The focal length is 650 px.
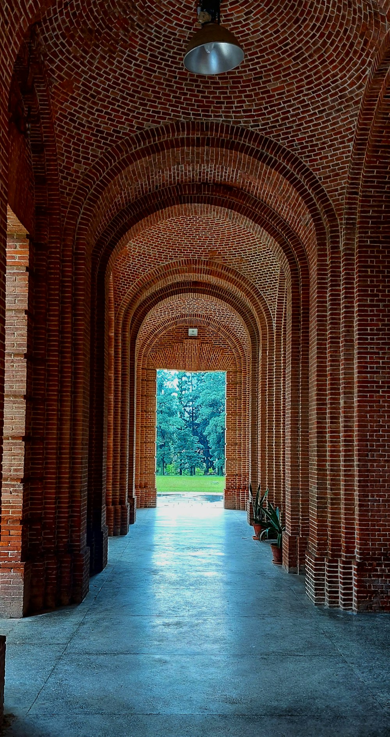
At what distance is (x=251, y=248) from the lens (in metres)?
14.0

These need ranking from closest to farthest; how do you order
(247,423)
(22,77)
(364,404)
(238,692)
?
1. (238,692)
2. (22,77)
3. (364,404)
4. (247,423)

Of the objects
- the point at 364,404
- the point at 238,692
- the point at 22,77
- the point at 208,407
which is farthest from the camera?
the point at 208,407

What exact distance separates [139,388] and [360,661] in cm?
1553

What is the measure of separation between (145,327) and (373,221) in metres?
12.7

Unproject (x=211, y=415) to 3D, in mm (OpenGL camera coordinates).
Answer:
(1136, -3133, -43312)

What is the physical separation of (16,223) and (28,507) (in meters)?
3.30

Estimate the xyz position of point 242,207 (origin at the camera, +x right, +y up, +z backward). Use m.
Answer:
(0.79, 2.65, -10.65)

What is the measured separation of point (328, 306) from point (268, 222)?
260 centimetres

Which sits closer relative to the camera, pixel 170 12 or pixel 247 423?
pixel 170 12

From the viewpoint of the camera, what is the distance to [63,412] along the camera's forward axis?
322 inches

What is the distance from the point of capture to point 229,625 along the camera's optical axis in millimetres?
7121

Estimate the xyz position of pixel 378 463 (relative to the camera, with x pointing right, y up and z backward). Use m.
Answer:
(2.24, -1.16, -7.89)

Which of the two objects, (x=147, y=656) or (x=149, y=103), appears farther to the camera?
(x=149, y=103)

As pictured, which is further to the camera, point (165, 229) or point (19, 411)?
point (165, 229)

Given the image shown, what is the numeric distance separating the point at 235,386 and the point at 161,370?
23.9 metres

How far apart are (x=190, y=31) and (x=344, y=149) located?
2.26 metres

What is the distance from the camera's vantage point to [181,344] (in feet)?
72.0

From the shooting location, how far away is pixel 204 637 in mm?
6652

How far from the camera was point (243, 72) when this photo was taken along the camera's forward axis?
774 cm

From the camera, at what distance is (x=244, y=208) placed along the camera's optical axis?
10.6 metres

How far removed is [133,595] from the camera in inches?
331

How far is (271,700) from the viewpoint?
502cm
